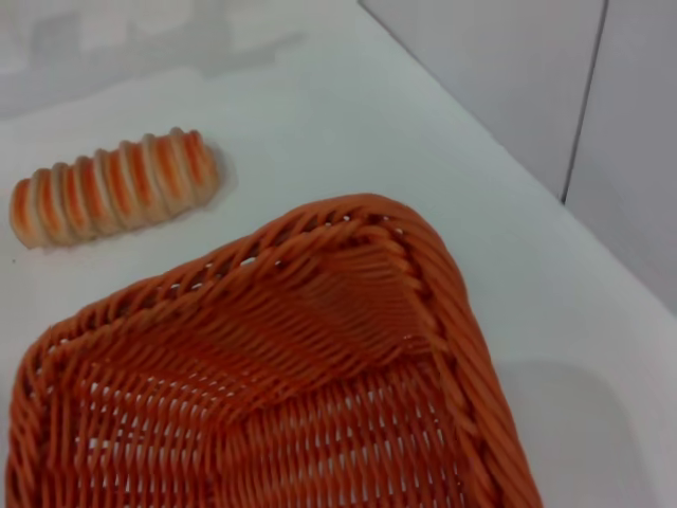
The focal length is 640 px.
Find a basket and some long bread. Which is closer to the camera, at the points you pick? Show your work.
Basket: at (275, 392), depth ≈ 34.3 cm
Long bread: at (111, 188), depth ≈ 41.6 cm
Comparison: 34.3 < 41.6
Closer to the camera: basket
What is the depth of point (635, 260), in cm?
37.3
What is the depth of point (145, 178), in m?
0.417
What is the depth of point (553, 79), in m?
0.373
